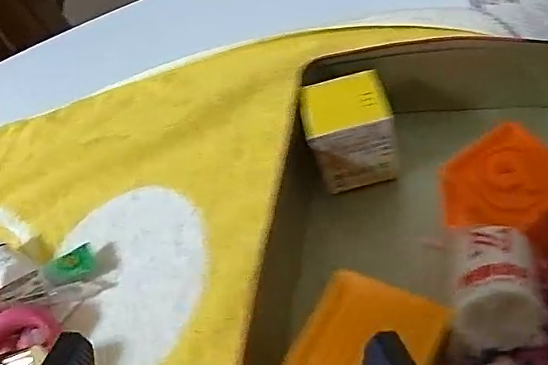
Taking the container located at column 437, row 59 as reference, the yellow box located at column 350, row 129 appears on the left side in the photo.
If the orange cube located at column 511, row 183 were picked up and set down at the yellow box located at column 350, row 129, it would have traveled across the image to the left.
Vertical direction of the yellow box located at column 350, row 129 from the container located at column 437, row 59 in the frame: down
